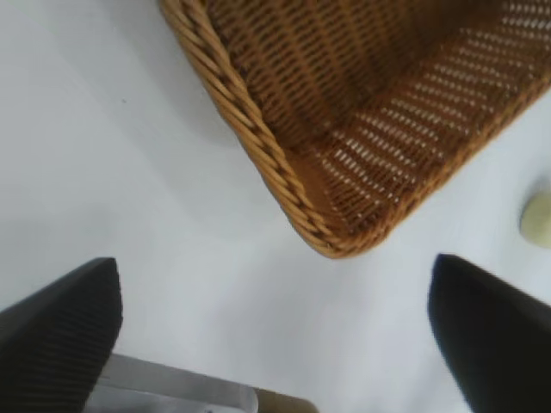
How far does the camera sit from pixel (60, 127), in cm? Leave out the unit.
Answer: 24.8
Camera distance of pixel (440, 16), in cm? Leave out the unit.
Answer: 32.5
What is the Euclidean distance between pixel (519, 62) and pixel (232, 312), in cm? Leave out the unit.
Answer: 26.5
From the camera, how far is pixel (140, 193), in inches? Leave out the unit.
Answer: 11.0
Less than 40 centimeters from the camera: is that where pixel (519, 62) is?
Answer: Yep.
